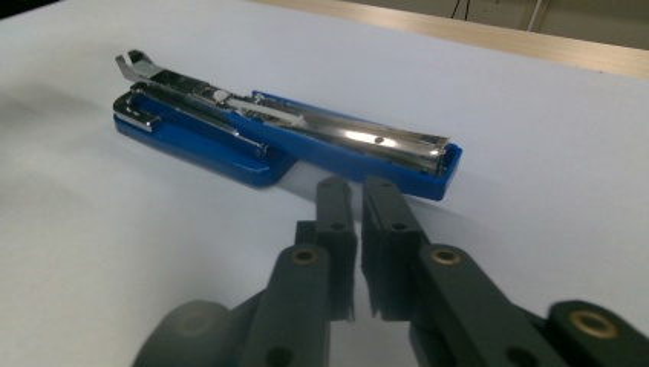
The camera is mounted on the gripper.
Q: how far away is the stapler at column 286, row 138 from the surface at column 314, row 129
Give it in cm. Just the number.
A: 1.4
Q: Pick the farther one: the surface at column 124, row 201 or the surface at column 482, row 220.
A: surface at column 124, row 201
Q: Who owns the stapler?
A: Can't tell from the photo.
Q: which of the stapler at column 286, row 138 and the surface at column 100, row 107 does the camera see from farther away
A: surface at column 100, row 107
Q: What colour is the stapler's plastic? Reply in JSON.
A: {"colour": "blue"}
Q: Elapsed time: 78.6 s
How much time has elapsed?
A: The elapsed time is 78.6 s.
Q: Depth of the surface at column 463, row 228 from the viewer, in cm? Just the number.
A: 15.1
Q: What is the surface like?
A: It is a smooth white surface with a wood-coloured edge.
